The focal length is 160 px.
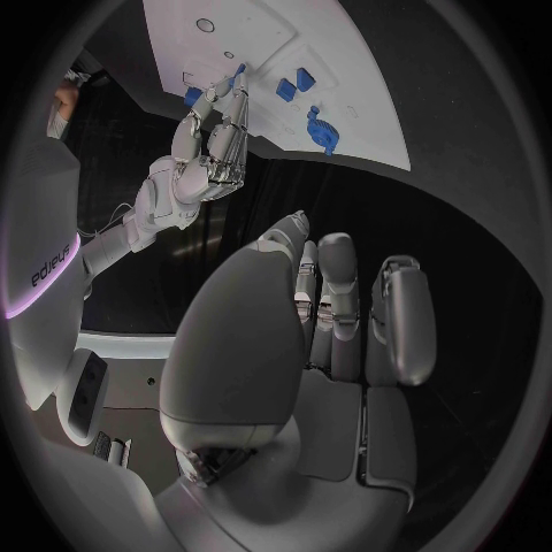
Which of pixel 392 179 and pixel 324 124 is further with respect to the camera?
pixel 392 179

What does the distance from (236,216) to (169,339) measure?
110.1 cm

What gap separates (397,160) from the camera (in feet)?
0.598

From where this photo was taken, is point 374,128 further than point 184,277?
No

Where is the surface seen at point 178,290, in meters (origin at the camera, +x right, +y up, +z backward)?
(-0.852, -0.087, -1.200)

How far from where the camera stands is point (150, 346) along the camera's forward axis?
3.801 ft

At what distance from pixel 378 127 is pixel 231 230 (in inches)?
46.76

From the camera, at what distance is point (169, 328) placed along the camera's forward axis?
4.319 ft

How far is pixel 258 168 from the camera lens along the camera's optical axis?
3.578ft

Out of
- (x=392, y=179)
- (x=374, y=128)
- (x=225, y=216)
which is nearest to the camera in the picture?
(x=374, y=128)

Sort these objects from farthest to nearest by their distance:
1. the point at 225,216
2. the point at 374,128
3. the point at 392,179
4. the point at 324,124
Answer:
1. the point at 225,216
2. the point at 392,179
3. the point at 324,124
4. the point at 374,128

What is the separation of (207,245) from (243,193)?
432mm

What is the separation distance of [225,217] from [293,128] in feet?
3.230

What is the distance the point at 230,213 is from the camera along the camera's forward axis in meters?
1.150

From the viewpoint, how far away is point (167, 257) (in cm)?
103.9

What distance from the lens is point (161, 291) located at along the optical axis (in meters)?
1.129

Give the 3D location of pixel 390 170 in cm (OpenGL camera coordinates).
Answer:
(23.0, 17.4, -23.8)

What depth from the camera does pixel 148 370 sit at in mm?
1062

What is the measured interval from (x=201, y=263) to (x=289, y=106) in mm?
1201

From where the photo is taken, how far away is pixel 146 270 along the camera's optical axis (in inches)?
39.35

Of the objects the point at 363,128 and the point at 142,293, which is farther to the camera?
the point at 142,293

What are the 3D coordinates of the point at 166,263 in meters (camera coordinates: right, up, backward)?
(-0.877, 0.089, -1.056)

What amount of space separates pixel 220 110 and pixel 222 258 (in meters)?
1.046
